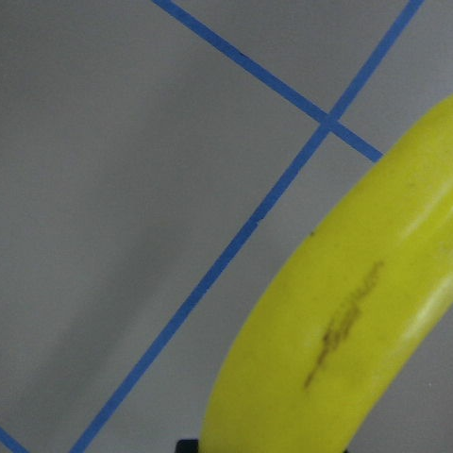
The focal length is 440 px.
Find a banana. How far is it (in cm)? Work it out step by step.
Position in the image: (349, 307)
Endpoints: (317, 227), (436, 321)
Apparent span = sqrt((436 - 317)^2 + (321 - 227)^2) = 152 px
Actual span ≈ 3.6 cm
Depth = focal length * actual span / apparent span = 440 * 3.6 / 152 = 10.4 cm
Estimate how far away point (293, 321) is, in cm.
10.5
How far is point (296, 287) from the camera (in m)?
0.109
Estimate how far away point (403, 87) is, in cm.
36.2
